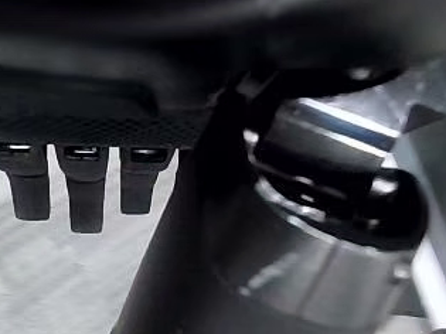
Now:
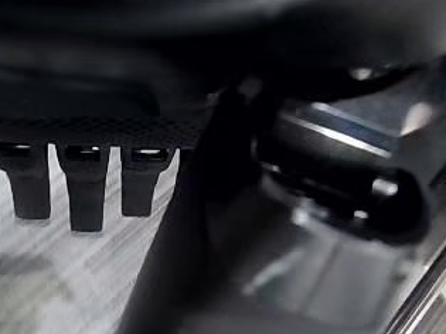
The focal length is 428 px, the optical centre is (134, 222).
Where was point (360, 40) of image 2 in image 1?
on the gripper
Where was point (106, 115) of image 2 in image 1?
on the gripper
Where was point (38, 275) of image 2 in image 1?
hidden
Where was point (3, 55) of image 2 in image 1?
on the gripper
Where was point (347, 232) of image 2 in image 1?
on the gripper
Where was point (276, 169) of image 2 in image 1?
on the gripper
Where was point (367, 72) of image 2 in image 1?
on the gripper
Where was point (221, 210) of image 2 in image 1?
on the gripper
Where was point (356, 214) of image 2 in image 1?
on the gripper
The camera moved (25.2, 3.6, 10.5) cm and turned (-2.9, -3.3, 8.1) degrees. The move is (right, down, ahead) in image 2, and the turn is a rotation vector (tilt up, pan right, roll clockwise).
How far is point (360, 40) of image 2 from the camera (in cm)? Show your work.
Match in image 1: it moves with the camera, so can't triangulate
Depth by eye: about 4.9 cm
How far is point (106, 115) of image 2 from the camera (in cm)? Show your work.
Match in image 1: it moves with the camera, so can't triangulate
Depth by eye: about 7.3 cm
